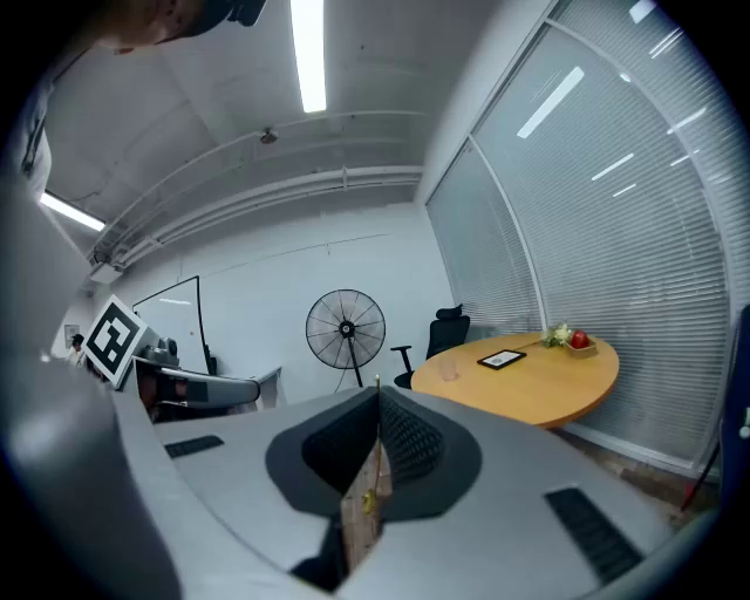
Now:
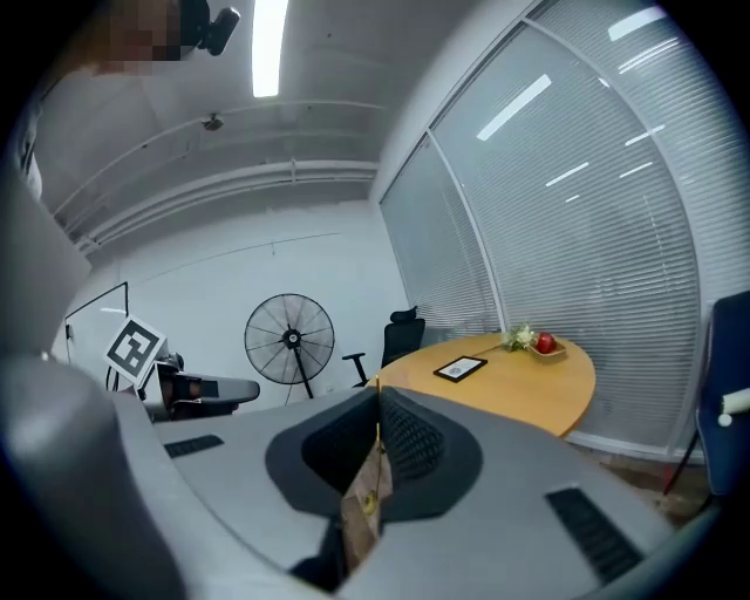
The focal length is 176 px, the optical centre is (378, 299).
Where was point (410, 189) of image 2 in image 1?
[456, 191]
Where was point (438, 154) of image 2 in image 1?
[480, 157]
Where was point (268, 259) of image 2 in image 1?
[324, 258]
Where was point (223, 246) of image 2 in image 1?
[282, 247]
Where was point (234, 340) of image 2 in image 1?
[295, 328]
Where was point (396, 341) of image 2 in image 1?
[441, 336]
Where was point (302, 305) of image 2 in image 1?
[357, 299]
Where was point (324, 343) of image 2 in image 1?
[375, 335]
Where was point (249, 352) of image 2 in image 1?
[308, 338]
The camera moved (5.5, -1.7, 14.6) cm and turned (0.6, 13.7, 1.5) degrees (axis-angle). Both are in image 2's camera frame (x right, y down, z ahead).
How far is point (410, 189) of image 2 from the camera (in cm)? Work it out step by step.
In image 1: (456, 191)
Lens distortion: too large to triangulate
Depth ≈ 148.4 cm
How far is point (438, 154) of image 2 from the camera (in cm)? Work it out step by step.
In image 1: (480, 157)
Lens distortion: too large to triangulate
Depth ≈ 108.0 cm
